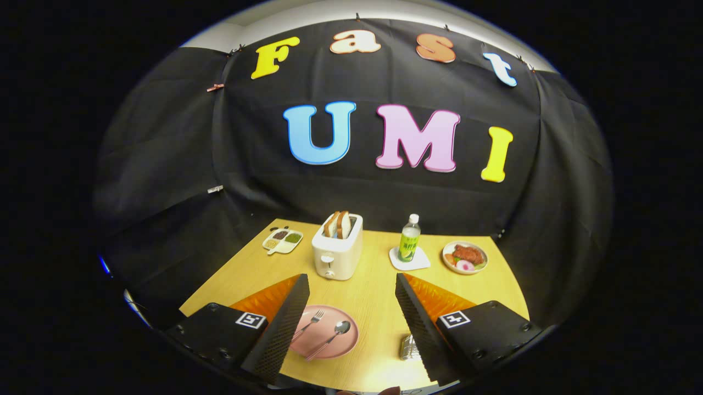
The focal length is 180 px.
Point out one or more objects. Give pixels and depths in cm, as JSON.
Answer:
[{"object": "wooden table", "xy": [373, 296], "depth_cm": 47.1}, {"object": "green-labelled bottle", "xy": [409, 238], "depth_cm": 55.7}, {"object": "silver fork", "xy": [313, 320], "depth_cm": 37.1}, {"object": "small divided sauce dish", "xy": [283, 241], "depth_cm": 72.5}, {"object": "white toaster", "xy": [336, 254], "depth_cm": 47.5}, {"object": "silver spoon", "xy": [339, 329], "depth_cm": 34.7}]

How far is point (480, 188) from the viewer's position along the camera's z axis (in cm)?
71.6

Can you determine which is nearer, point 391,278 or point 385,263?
point 391,278

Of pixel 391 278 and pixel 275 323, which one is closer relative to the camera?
pixel 275 323

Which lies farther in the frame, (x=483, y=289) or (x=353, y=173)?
(x=353, y=173)

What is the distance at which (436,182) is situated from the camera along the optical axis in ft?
2.429

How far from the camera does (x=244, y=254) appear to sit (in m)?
0.626

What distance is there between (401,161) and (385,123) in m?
0.192

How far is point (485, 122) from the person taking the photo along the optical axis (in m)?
0.568

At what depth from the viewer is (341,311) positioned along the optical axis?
396mm

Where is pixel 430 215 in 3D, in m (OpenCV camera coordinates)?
(0.357, 0.061, 0.819)

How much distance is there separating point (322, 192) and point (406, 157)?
1.394 feet

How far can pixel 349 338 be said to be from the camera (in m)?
0.321

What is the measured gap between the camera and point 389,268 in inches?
23.34

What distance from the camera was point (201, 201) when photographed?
0.721 m

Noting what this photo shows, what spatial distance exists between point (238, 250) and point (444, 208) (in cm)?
127.7

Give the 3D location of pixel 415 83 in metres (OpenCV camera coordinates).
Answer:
(0.244, -0.578, 0.549)

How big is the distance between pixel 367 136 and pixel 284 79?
535mm
